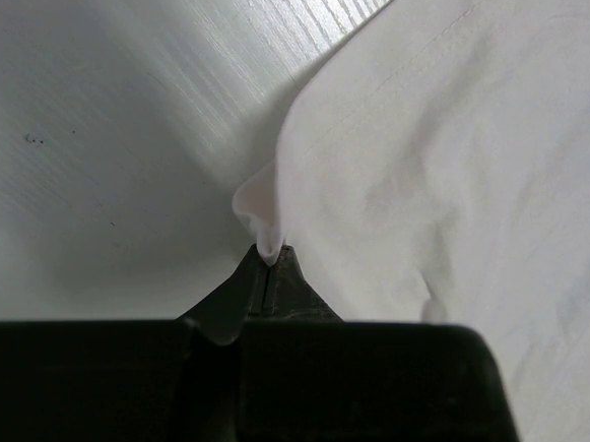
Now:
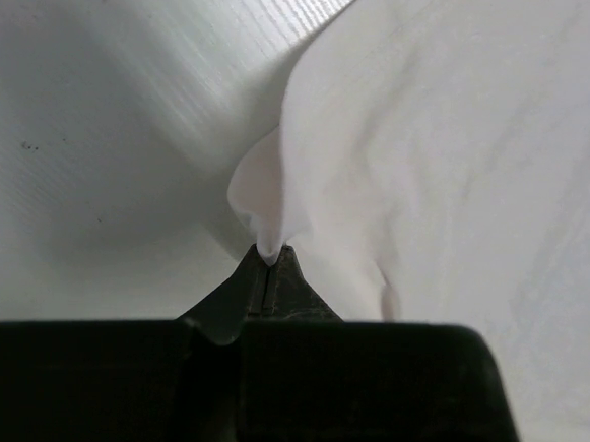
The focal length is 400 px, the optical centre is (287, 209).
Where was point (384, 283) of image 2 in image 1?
[428, 297]
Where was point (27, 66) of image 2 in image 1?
[32, 46]
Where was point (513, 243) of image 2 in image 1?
[569, 254]
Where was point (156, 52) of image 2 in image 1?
[184, 31]
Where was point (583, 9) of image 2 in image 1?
out of view
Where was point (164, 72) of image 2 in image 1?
[192, 56]
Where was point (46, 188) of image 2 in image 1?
[54, 189]
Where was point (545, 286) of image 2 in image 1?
out of view
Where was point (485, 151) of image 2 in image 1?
[551, 153]
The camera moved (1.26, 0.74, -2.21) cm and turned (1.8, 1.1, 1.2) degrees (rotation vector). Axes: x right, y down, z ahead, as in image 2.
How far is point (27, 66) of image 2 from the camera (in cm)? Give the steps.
Same point in image 1: (32, 46)
Lens distortion: small
With the camera's turn undone = (32, 46) rotated by (-1.8, -1.1, -1.2) degrees = (21, 64)
Shift in x = 21 - 27 = -6 px, too small to triangulate
Estimated depth: about 13.7 cm
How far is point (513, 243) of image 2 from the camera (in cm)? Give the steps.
Same point in image 1: (569, 254)
Lens distortion: small
With the camera's turn undone = (569, 254) rotated by (-1.8, -1.1, -1.2) degrees = (560, 260)
Shift in x = 560 - 513 = 47 px
Pixels from centre = 560 - 287 = 273 px
Depth = (focal length * move right - pixels from centre * move ahead) / shift = (400 * 1.26 - 273 * (-2.21)) / 47 = (504 - (-603.33)) / 47 = 1107.33 / 47 = 23.6 cm
